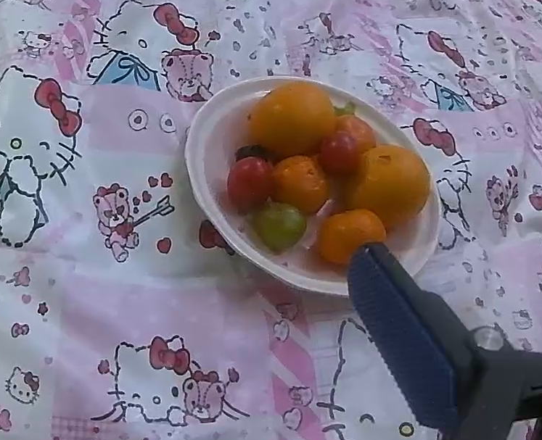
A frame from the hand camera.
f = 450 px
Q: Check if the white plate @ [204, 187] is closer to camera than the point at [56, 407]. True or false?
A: False
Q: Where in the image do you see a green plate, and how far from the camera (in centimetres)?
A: There isn't a green plate in this view.
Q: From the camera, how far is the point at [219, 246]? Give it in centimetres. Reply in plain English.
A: The depth at the point at [219, 246] is 27.6 centimetres.
